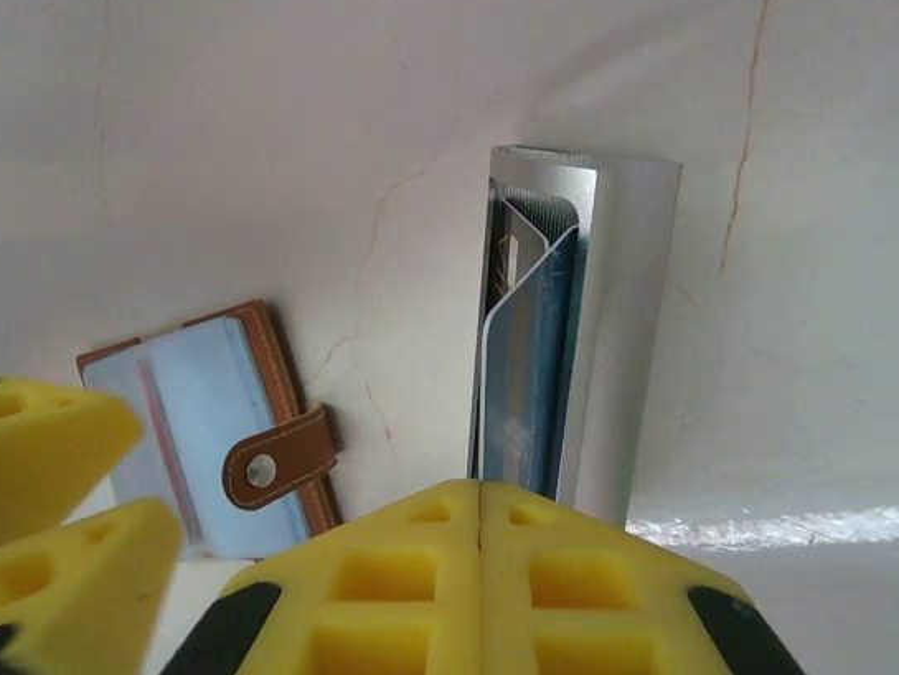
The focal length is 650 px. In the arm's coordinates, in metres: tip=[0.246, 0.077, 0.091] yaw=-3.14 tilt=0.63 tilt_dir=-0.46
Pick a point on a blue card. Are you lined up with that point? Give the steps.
Blue card: pixel (525, 380)
Spot straight below the gripper: (630, 390)
Gap right in the image: about -0.013 m
Gap up in the image: about 0.007 m
Image right, in the arm's axes = (cos(yaw), sin(yaw)) = (cos(-3.14), sin(-3.14)) = (-1.000, -0.002)
Image up, in the arm's axes = (-sin(yaw), cos(yaw)) = (0.002, -1.000)
Move = gap right * image right + gap up * image up = -0.013 * (-1.000, -0.002) + 0.007 * (0.002, -1.000) = (0.013, -0.007) m
Target = tip + move = (0.246, 0.077) + (0.013, -0.007) = (0.259, 0.070) m
Distance to move = sqrt(0.013^2 + (-0.007)^2) = 0.015 m
Lined up (within 0.02 m)? 0.015 < 0.02, so yes
